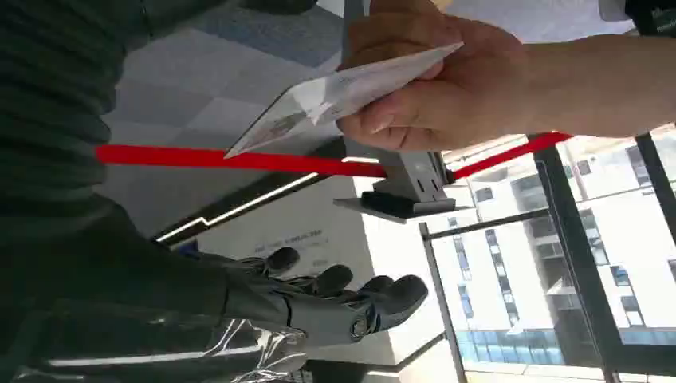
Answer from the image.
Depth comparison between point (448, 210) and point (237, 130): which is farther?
point (237, 130)

